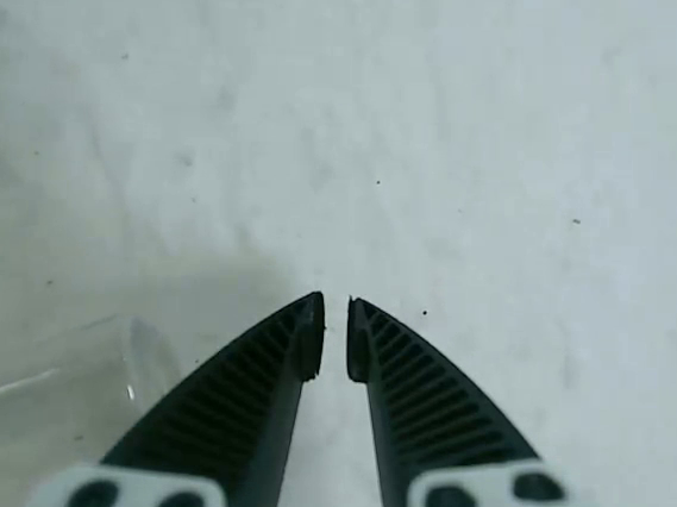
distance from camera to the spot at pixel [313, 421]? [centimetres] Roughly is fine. 15
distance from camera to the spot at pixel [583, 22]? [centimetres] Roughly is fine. 17
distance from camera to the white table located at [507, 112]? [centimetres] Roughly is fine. 16
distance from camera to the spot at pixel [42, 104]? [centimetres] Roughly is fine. 15
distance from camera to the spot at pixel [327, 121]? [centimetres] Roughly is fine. 16
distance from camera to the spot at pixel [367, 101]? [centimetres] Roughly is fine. 16
